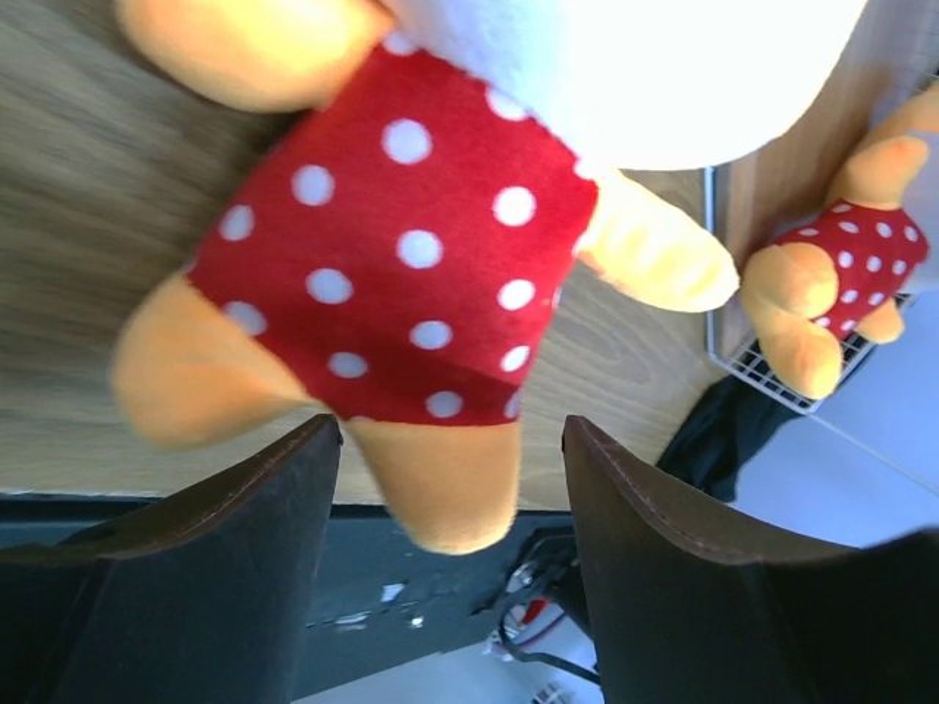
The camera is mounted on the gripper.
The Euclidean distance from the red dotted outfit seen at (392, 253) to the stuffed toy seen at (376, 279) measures 0.7 cm.
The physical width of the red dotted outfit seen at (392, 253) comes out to 7.1 cm.
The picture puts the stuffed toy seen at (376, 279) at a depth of 11.4 cm.
